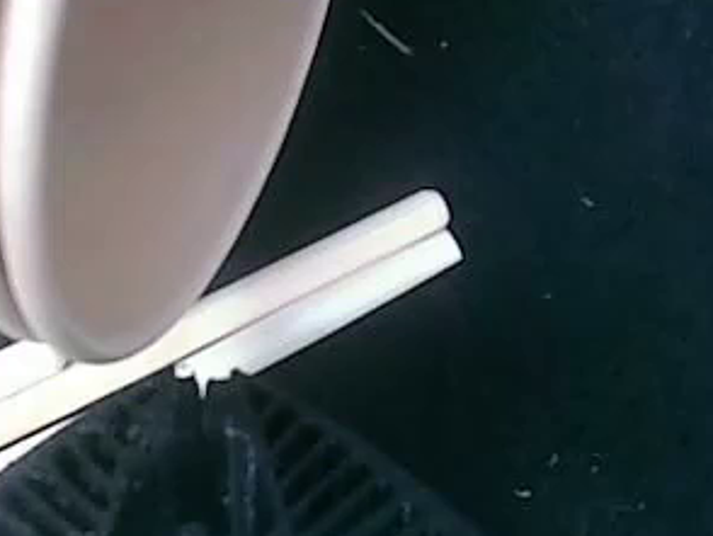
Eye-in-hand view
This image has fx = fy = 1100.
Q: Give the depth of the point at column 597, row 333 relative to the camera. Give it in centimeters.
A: 14.1
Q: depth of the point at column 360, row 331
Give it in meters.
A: 0.141
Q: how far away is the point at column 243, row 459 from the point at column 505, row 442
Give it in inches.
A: 1.5
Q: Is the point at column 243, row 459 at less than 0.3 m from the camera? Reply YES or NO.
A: YES
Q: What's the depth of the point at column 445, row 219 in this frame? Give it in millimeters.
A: 140
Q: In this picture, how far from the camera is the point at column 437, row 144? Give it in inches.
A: 5.6
